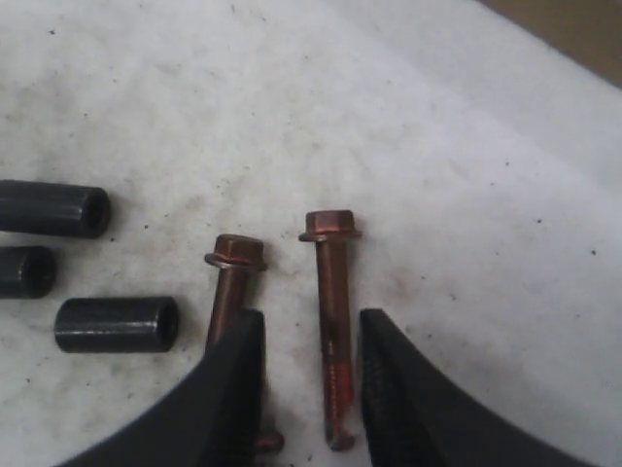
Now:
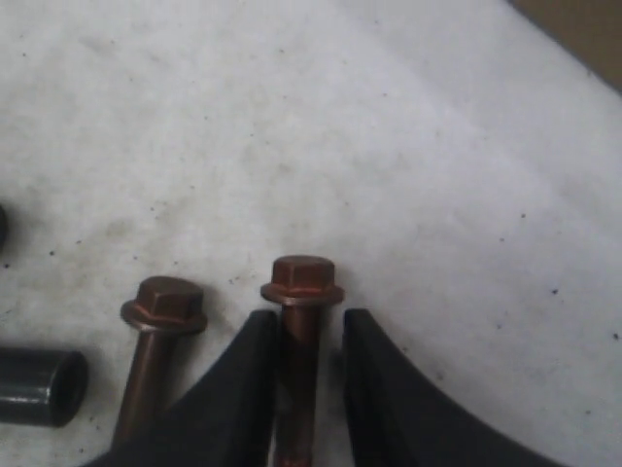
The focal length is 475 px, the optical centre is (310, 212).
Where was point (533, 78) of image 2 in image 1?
[504, 57]
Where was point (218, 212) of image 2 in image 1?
[268, 184]
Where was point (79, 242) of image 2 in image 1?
[166, 216]
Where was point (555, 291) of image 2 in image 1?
[539, 221]
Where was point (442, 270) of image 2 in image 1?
[447, 213]
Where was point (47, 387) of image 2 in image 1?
[153, 320]
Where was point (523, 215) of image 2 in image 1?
[507, 163]
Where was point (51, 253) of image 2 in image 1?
[146, 226]
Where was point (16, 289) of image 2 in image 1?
[120, 256]
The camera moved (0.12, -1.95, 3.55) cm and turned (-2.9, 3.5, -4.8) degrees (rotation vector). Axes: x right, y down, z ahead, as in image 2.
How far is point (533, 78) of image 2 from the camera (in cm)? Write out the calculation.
Match in image 1: (504, 57)
Lens distortion: small
Without the rotation = (504, 57) rotated by (2.9, -3.5, 4.8) degrees = (487, 50)
Shift in x = 487 - 533 = -46 px
Pixels from centre = 487 - 310 = 177 px
Depth = (focal length × move right - pixels from centre × move ahead) / shift = (475 × 0.12 - 177 × 3.55) / (-46) = (57 - 628.35) / (-46) = -571.35 / (-46) = 12.4 cm
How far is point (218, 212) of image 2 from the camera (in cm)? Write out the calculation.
Match in image 1: (268, 184)
Lens distortion: small
Without the rotation = (268, 184) rotated by (2.9, -3.5, 4.8) degrees = (242, 155)
Shift in y = 155 - 212 = -57 px
Pixels from centre = 155 - 212 = -57 px
Depth = (focal length × move down - pixels from centre × move ahead) / shift = (475 × (-1.95) - (-57) × 3.55) / (-57) = (-926.25 - (-202.35)) / (-57) = -723.9 / (-57) = 12.7 cm
